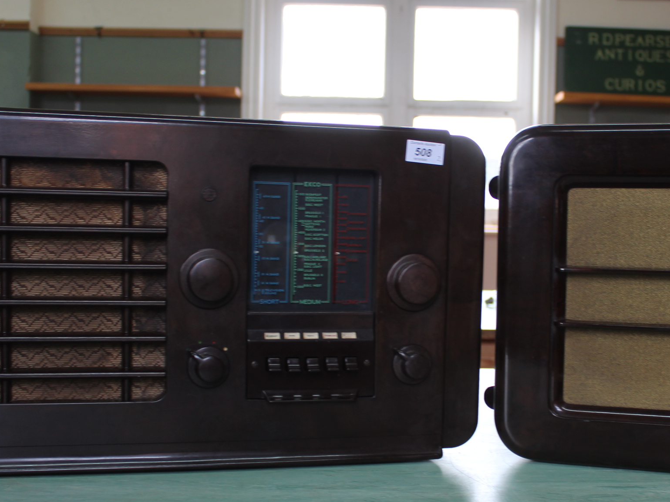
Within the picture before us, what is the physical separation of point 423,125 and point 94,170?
4.14 metres

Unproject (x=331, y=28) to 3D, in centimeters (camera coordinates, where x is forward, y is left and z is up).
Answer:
(427, 1, 123)

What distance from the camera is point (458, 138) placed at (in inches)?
24.4

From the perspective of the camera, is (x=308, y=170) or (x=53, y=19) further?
(x=53, y=19)

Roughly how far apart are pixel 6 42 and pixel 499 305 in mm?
4021

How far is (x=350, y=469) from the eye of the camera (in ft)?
1.95

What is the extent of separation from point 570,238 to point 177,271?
1.03 feet

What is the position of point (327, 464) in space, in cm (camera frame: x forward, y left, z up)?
(60, 1, -17)

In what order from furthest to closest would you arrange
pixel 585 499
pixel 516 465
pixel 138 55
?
pixel 138 55, pixel 516 465, pixel 585 499

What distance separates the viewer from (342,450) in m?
0.60

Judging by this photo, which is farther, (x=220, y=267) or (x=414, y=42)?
(x=414, y=42)

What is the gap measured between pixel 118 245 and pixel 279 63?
3790 millimetres

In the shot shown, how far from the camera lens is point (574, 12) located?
3.97 meters

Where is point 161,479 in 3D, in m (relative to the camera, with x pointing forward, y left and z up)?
(0.57, 0.13, -0.17)

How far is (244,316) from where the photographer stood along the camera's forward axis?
599mm

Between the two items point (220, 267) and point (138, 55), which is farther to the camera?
point (138, 55)

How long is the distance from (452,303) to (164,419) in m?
0.25

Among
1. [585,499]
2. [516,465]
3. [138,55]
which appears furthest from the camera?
[138,55]

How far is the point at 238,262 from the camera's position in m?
0.60

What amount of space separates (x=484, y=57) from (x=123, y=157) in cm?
388

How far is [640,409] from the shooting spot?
58cm

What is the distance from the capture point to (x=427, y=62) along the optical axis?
420 cm

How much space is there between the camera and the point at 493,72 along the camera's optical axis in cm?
419
